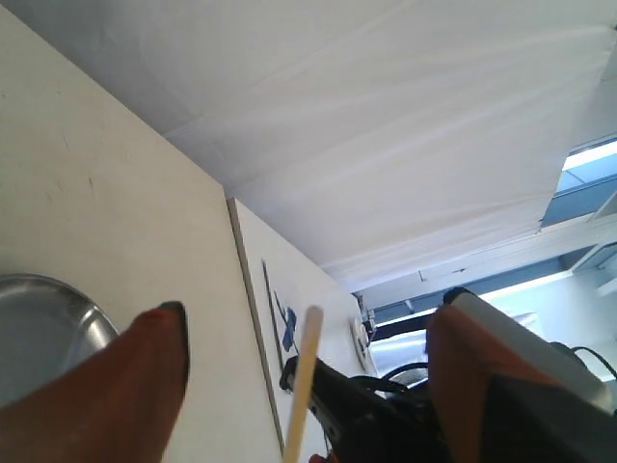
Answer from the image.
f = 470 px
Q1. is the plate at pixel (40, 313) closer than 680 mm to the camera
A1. yes

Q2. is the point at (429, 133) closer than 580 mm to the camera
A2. no

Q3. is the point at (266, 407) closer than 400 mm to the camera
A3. no

